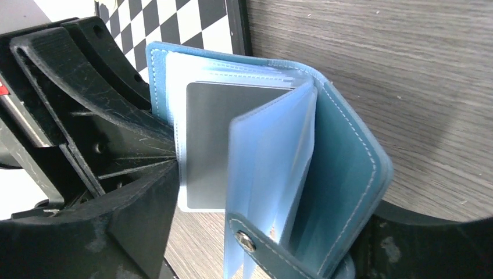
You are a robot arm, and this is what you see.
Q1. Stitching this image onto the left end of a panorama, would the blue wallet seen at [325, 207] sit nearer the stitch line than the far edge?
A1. yes

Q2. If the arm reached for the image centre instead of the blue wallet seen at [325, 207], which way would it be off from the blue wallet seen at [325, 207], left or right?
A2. left

